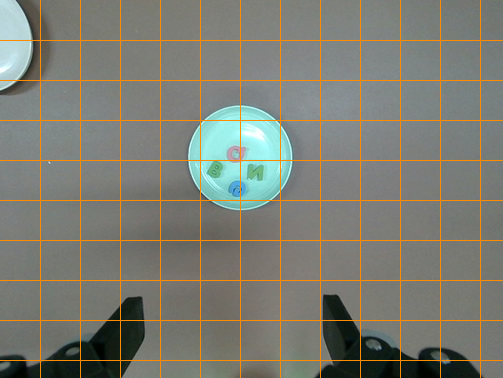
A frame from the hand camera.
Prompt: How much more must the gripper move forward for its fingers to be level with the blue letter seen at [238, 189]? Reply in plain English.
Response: For the fingertips to be even with the blue letter seen at [238, 189], the arm must advance 0.444 meters.

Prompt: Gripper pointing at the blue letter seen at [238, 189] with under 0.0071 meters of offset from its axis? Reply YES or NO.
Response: NO.

